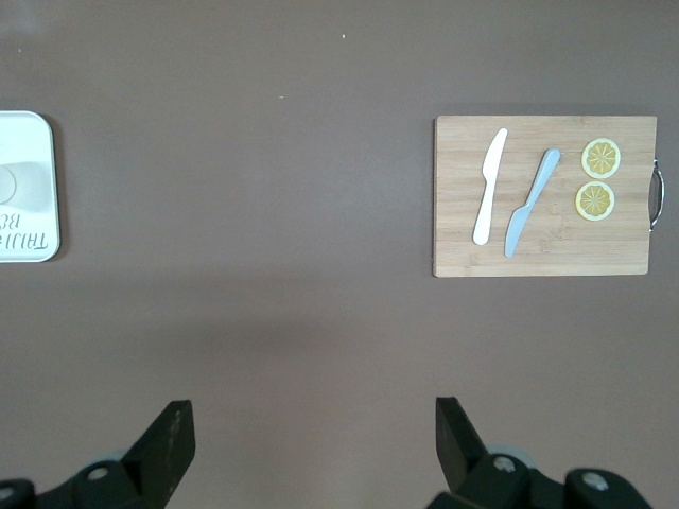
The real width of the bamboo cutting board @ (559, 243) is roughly 323 millimeters.
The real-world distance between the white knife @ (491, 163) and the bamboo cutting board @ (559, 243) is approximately 160 millimeters.
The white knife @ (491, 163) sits 604 millimeters from the camera.
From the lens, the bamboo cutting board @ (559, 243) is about 617 millimeters away.
